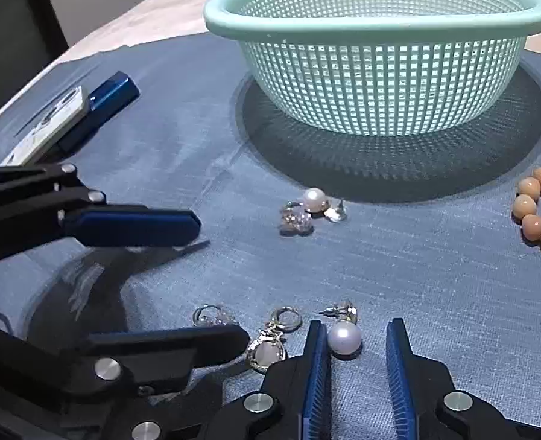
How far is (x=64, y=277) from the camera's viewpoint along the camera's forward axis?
0.19 metres

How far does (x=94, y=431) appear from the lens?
0.07 m

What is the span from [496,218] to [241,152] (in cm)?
14.2

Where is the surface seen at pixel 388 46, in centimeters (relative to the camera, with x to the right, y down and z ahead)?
(4.0, -6.4, 12.0)

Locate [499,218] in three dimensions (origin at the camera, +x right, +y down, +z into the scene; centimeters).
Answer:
(10.1, -0.2, 14.3)

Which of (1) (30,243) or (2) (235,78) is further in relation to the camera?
(2) (235,78)

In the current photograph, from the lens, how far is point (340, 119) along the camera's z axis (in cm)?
17.8

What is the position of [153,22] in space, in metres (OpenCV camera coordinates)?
(-0.214, -0.330, 0.548)

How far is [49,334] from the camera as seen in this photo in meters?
0.16

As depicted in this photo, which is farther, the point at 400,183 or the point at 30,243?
the point at 400,183

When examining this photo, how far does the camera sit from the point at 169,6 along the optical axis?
2.043 ft

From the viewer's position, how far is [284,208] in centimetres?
17.8

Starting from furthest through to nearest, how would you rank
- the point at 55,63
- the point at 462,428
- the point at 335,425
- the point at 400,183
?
the point at 55,63 → the point at 400,183 → the point at 335,425 → the point at 462,428

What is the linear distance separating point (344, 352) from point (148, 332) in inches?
2.54

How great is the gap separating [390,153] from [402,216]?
0.04 metres

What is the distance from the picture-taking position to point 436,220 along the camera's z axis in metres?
0.15

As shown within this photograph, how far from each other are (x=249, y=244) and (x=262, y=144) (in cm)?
7.2

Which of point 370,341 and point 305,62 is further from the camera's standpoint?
point 305,62

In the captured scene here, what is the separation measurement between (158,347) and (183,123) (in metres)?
0.19

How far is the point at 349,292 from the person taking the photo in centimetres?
13.9

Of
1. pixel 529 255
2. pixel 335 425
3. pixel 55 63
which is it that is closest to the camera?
pixel 335 425

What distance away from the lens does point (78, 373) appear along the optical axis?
0.272 feet

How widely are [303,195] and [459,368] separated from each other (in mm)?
108
